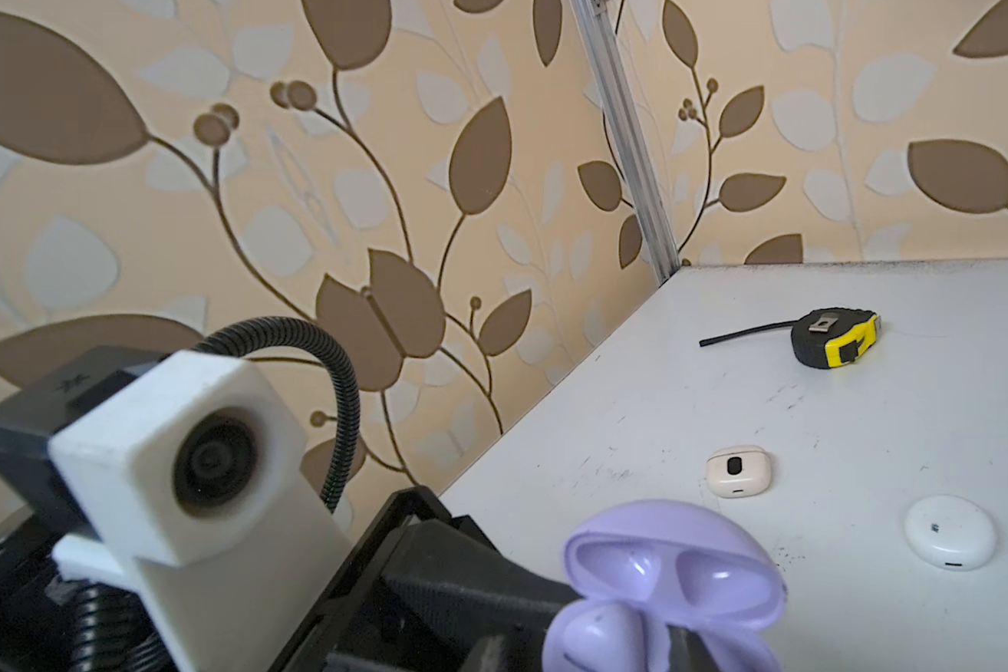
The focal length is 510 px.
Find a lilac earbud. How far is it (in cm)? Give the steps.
Location: (607, 630)
Endpoints: (575, 618), (647, 665)
Size in pixels = sqrt((647 - 575)**2 + (665 - 618)**2) = 86 px
Actual size ~ 1.6 cm
Depth = focal length * actual size / size in pixels = 510 * 1.6 / 86 = 9.5 cm
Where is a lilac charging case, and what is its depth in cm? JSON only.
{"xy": [663, 558], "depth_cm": 10.8}
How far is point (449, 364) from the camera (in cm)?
67.1
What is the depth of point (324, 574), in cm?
15.8
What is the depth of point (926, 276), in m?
0.59
